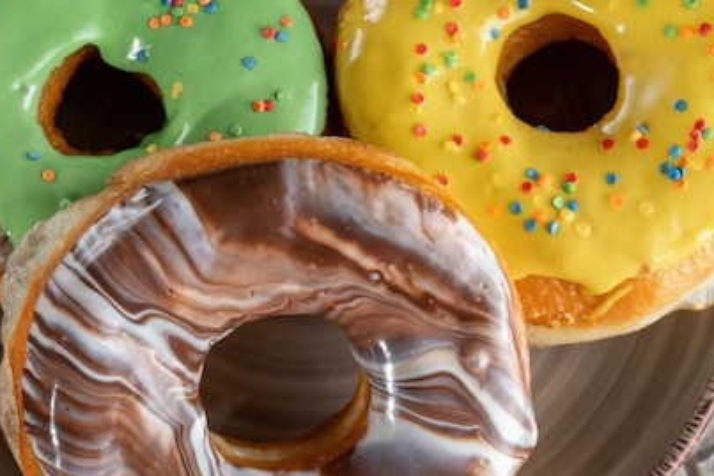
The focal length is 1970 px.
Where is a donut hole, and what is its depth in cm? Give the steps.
Pixel: (284, 393)
Edge pixels: (201, 399), (367, 386)
Size in the image = sqrt((367 - 201)^2 + (399 - 386)^2) = 167 px
Real size: about 3.2 cm
Depth = focal length * real size / size in the image = 1970 * 3.2 / 167 = 37.7 cm
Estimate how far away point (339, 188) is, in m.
0.323
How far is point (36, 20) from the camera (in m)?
0.354
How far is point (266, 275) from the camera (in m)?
0.326
